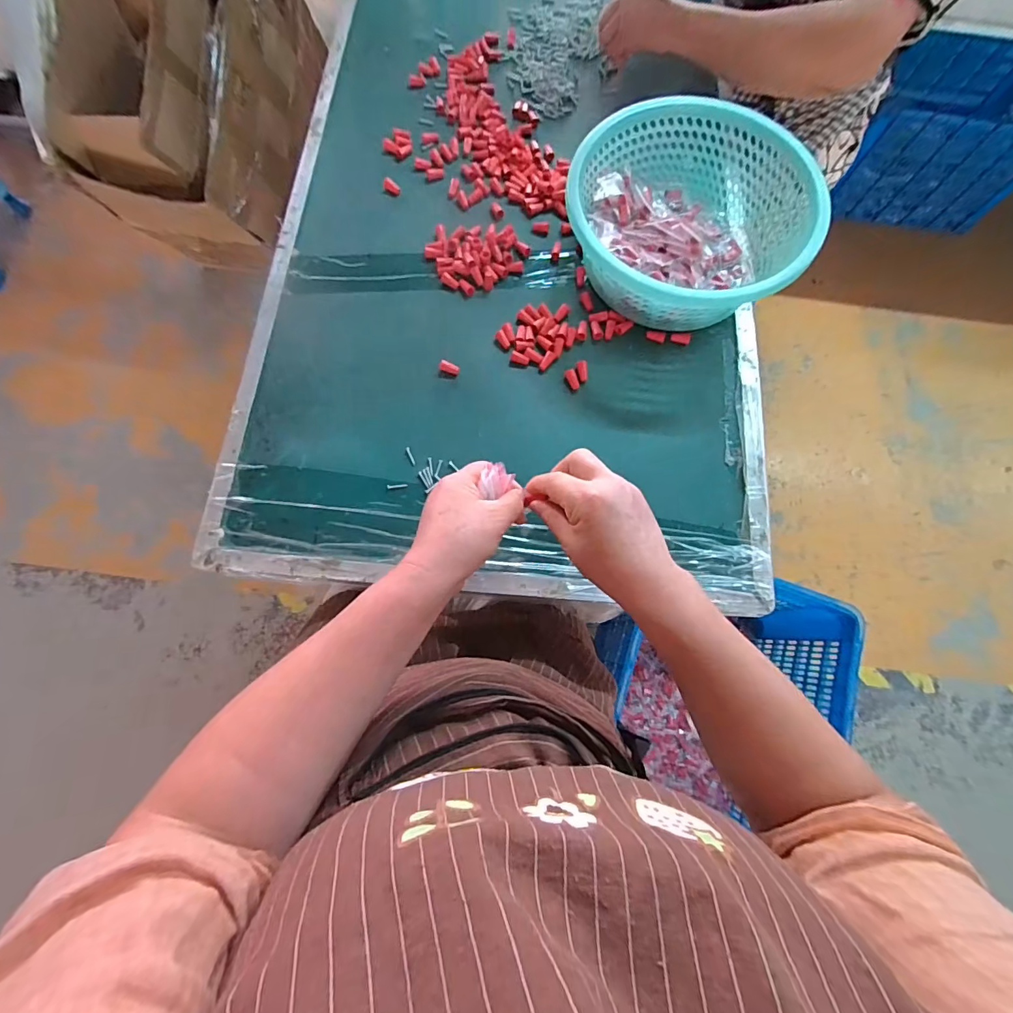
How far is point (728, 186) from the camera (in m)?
0.485
